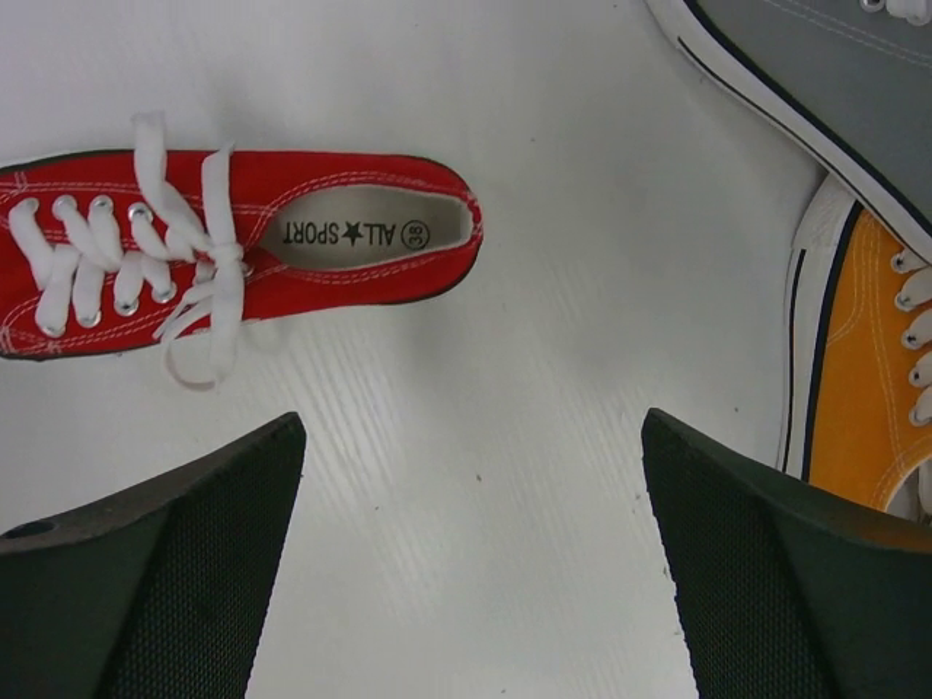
If you read the photo like a line of English text, does the red shoe at (306, 232) come before or after the middle? Before
Suppose the picture is drawn on a screen starting at its bottom row. Which shows up first, the grey shoe at (836, 72) or the orange shoe at (855, 440)? The orange shoe
After img = np.flipud(img), which side of the orange shoe at (855, 440) is the red shoe at (306, 232) on, left or right? Left
During a left-to-right gripper sweep in the camera's view, is the orange shoe at (855, 440) reached after or before the gripper's present spot? After
Turning the picture 90 degrees anticlockwise into portrait, which half would hold the grey shoe at (836, 72), the bottom or top? Top
